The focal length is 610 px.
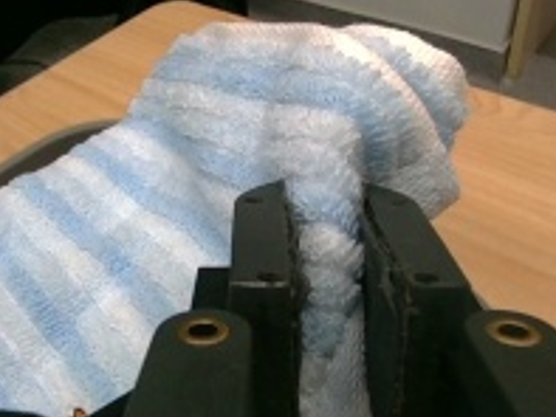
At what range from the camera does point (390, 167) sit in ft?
0.412

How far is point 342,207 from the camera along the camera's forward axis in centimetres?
10.4

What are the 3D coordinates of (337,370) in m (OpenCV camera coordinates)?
(0.009, 0.024, 0.092)

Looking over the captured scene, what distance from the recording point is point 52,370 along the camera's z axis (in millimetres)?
110

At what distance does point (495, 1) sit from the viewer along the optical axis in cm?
128.2

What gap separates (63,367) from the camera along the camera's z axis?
4.37 inches

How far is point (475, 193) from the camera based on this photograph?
32.4cm

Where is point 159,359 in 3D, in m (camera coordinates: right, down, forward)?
(-0.013, 0.016, 0.066)

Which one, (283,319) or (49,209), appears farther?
(49,209)

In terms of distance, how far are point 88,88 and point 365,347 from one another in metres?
0.378

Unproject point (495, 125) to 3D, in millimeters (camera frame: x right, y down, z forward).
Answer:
(129, -49, 364)

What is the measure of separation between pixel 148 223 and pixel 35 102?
31.8cm

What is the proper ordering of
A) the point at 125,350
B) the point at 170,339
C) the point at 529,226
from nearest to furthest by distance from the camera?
the point at 170,339 < the point at 125,350 < the point at 529,226

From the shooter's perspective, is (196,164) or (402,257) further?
(196,164)

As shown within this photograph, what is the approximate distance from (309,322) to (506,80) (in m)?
1.407

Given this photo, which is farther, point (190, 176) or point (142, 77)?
point (142, 77)

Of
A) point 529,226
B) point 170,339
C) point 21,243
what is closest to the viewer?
point 170,339

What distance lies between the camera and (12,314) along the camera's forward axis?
119mm

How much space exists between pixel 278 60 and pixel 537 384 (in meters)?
0.096

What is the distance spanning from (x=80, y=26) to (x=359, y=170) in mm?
1486

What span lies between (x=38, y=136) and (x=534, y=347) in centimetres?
37.5

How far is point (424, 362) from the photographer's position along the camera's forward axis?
0.078m

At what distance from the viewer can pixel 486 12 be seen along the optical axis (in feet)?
4.295
